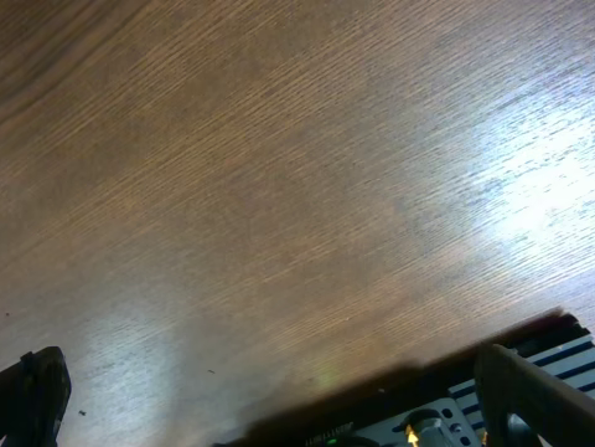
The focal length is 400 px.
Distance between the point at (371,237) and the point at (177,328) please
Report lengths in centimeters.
16.1 centimeters

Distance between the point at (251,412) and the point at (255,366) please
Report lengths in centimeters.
5.3 centimeters

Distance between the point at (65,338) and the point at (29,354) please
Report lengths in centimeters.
3.4 centimeters

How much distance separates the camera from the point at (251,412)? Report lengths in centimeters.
34.4 centimeters

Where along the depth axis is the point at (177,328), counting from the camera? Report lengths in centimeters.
30.5 centimeters

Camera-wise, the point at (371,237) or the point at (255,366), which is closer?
the point at (371,237)

